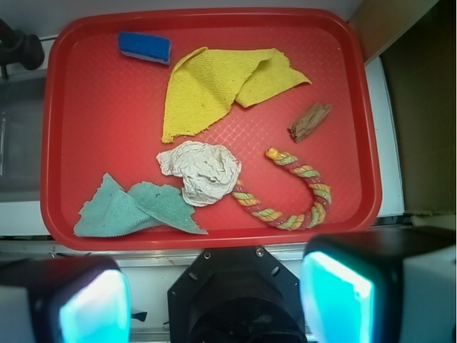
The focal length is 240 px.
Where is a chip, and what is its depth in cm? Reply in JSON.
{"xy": [310, 121], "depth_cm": 29.0}
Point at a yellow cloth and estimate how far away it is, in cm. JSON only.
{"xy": [215, 88], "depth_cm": 29.0}
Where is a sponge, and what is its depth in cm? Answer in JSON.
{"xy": [144, 48], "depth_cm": 29.3}
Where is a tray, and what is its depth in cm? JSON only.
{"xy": [215, 21], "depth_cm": 30.7}
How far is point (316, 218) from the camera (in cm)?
27.2
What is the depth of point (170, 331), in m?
0.252
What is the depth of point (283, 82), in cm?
30.6
